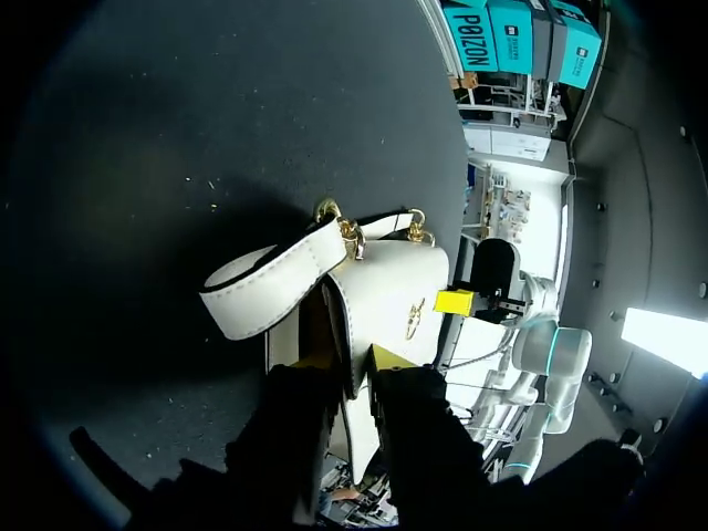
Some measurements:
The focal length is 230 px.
Input: Let me know the depth of the bag at (388, 277). I need it in cm.
Output: 12.7 centimetres.
Input: From the camera, how far is the spot at pixel (193, 385) (cm)?
Output: 7.2 centimetres.
Input: How much further away from here is the spot at pixel (343, 194) than the spot at pixel (181, 305) (cm)?
Output: 7.1 centimetres.
Input: How far is the spot at pixel (343, 194) to the bag at (388, 277) (cm)?
Output: 5.7 centimetres.
Input: Need depth of the spot at pixel (389, 185) from the camera. I need it in cm.
Output: 19.1 centimetres.
